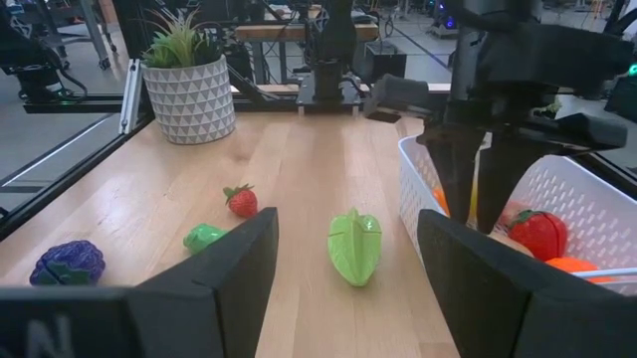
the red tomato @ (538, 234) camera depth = 11 in.
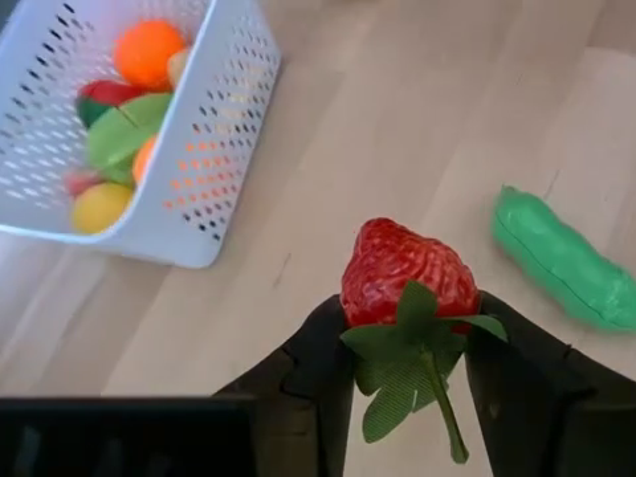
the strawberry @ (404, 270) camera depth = 3 in.
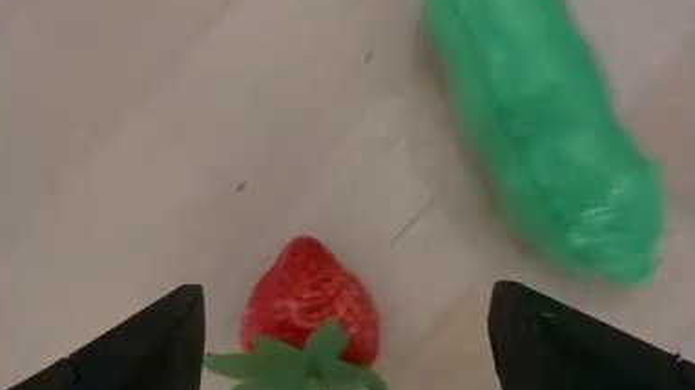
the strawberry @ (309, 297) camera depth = 5 in.
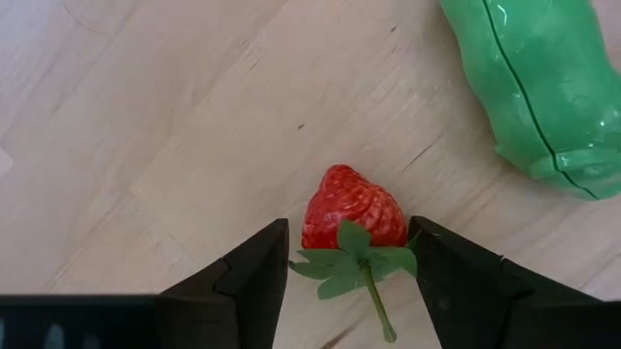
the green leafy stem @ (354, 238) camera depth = 3 in.
